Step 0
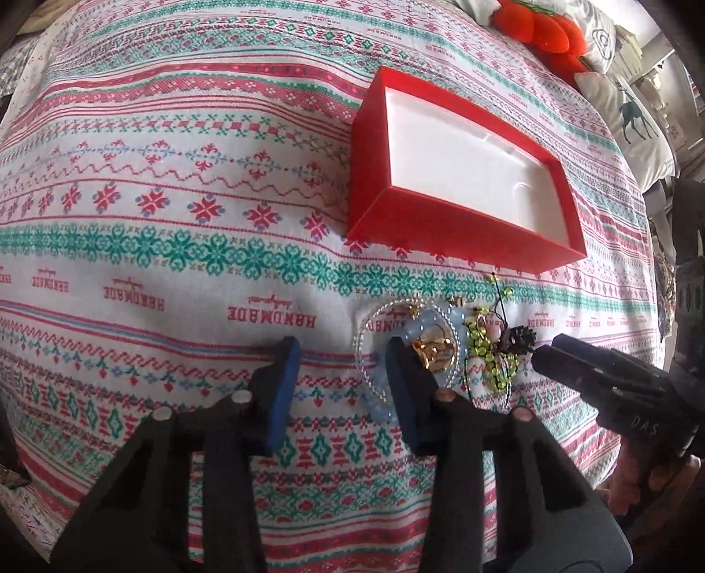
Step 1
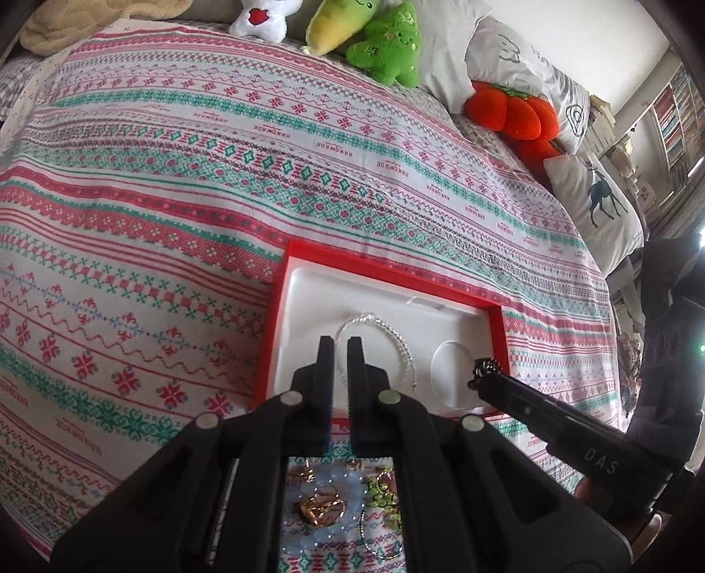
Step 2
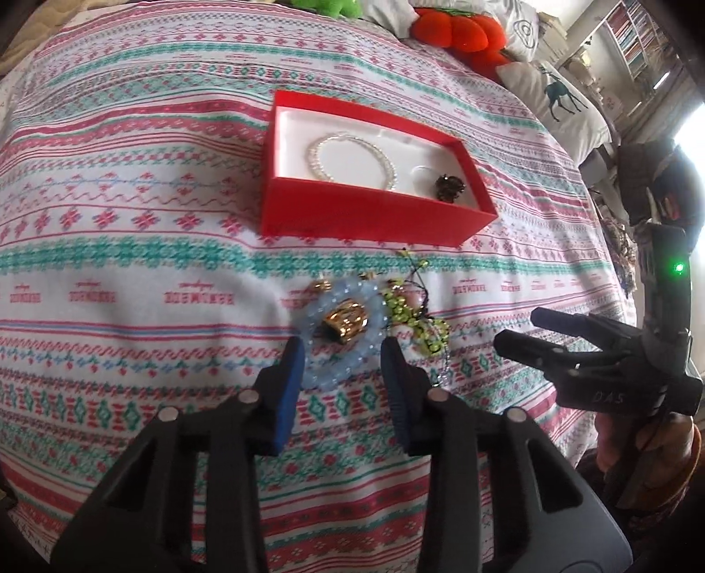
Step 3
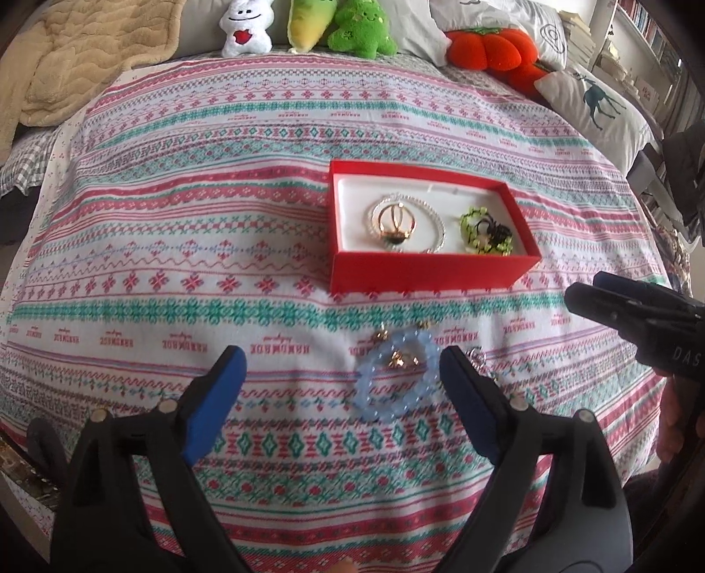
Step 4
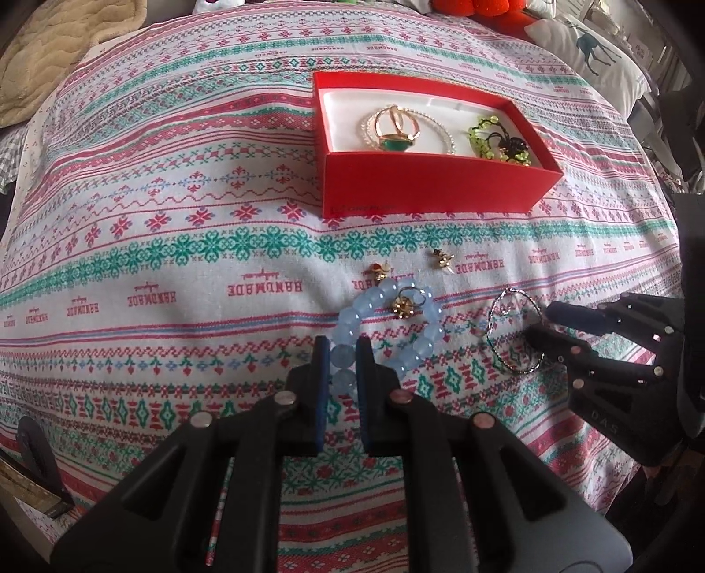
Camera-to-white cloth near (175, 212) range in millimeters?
That's 144 millimeters.
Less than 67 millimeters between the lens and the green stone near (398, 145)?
No
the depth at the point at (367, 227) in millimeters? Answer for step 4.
171 millimeters or so.
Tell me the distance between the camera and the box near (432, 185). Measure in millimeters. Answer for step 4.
The depth is 155 millimeters.
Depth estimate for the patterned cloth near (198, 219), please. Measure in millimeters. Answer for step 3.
That's 216 millimeters.
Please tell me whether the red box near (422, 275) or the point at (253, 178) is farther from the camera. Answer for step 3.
The more distant is the point at (253, 178).
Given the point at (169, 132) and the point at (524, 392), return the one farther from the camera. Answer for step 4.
The point at (169, 132) is more distant.
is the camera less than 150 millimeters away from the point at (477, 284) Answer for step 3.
No
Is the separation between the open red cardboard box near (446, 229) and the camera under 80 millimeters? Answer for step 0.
No
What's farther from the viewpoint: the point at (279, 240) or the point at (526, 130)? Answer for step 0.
Probably the point at (526, 130).
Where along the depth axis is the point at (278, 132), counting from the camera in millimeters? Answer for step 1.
Its depth is about 256 millimeters.
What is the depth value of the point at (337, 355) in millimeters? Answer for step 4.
Maybe 123 millimeters.
